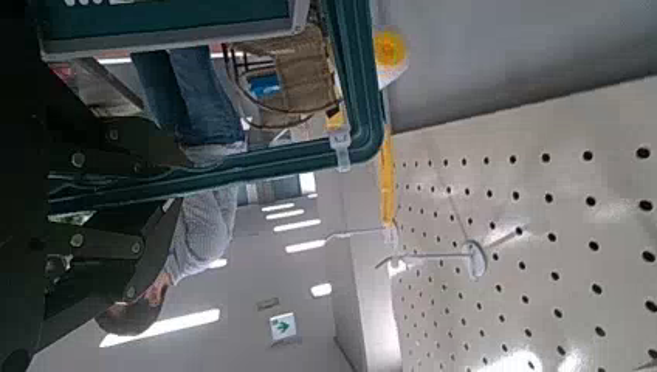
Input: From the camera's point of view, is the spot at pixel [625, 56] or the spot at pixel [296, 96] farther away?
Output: The spot at pixel [296, 96].
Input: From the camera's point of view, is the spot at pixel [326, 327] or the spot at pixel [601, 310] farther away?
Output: The spot at pixel [326, 327].
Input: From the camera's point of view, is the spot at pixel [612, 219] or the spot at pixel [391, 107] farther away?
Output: The spot at pixel [391, 107].
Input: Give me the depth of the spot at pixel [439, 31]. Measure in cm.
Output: 36.8 cm.
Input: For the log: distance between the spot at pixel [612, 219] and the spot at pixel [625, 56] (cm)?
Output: 10.1 cm.
